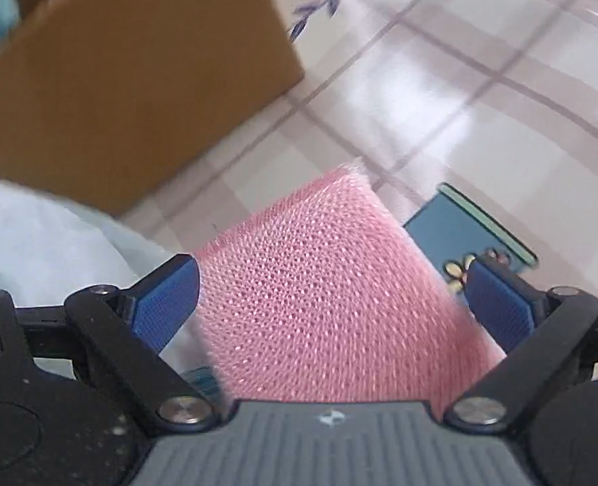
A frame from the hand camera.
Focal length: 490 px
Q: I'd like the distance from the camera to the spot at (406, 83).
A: 0.274 metres
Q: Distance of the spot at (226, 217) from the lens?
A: 0.272 metres
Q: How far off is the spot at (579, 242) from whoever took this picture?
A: 0.207 metres
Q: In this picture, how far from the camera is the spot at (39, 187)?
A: 0.232 metres
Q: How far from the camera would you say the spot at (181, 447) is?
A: 0.057 metres
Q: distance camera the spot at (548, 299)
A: 0.093 metres
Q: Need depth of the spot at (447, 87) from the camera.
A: 0.264 metres
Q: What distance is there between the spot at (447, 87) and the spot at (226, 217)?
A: 0.143 metres
